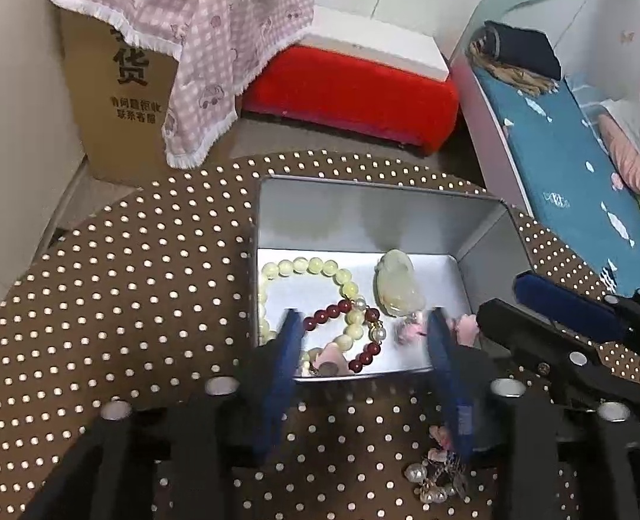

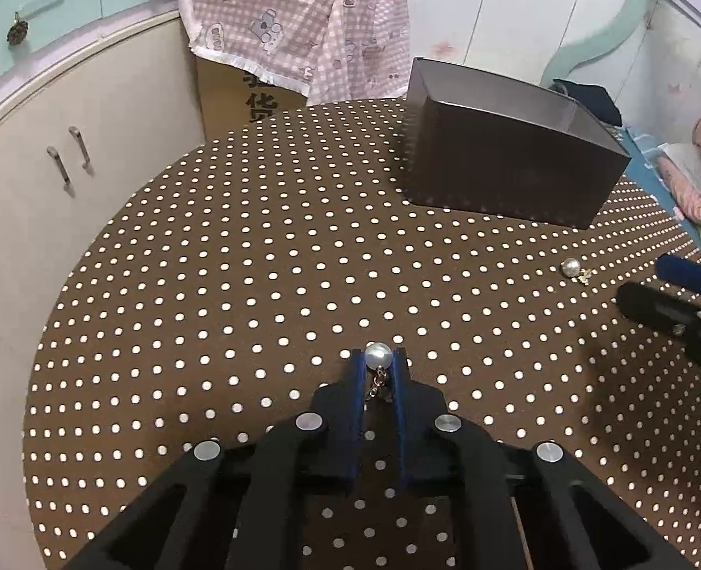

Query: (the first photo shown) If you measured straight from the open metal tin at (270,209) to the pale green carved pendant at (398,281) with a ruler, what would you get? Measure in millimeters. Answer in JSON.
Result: {"answer_mm": 92}
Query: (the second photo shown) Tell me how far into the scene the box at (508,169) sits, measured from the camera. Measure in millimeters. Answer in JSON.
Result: {"answer_mm": 167}
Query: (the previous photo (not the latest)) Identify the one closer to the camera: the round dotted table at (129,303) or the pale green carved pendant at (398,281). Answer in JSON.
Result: {"answer": "round dotted table"}
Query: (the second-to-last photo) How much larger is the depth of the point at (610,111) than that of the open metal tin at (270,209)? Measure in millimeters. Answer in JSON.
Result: {"answer_mm": 829}
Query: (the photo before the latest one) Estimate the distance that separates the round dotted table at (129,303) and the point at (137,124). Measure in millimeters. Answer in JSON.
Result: {"answer_mm": 848}
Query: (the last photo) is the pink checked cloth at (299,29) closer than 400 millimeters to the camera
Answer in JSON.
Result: {"answer": false}
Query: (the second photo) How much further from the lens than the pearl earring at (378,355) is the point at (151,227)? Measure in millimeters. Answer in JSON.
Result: {"answer_mm": 51}
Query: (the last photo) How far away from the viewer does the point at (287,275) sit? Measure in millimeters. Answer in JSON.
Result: {"answer_mm": 158}
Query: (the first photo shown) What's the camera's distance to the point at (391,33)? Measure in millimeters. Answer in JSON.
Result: {"answer_mm": 1155}
